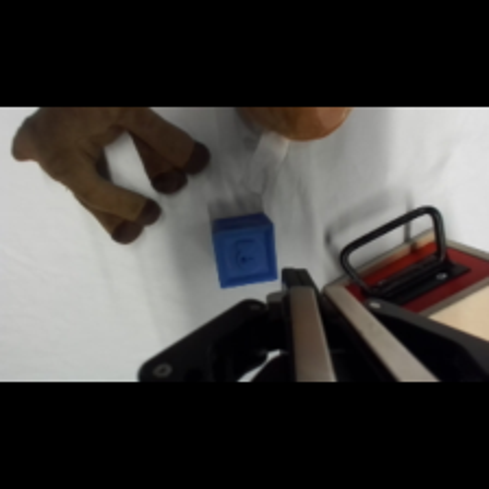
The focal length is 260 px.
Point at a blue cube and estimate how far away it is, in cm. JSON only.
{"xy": [245, 249], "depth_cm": 24.5}
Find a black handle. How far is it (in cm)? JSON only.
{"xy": [398, 245], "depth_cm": 31.3}
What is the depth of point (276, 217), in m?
0.288
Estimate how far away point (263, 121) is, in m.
0.217
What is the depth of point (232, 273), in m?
0.251
